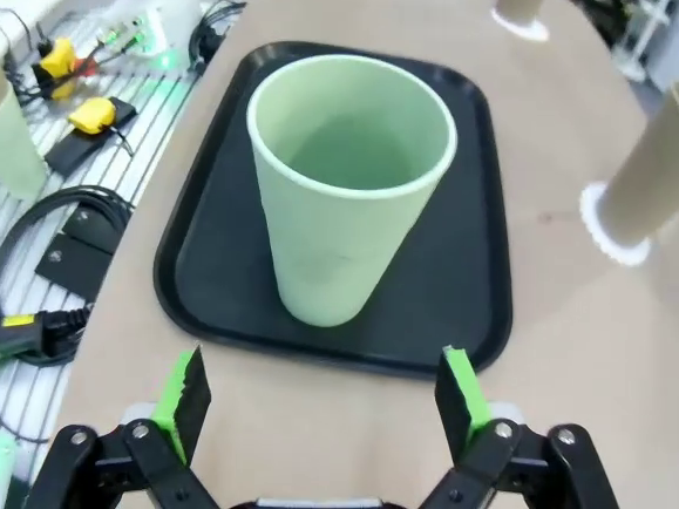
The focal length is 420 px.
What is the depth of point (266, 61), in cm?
43.4
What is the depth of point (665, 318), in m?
0.302
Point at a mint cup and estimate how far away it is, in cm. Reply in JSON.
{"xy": [353, 138], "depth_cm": 22.8}
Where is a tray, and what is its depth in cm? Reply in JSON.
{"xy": [442, 294], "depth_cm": 30.3}
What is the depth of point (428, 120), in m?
0.185
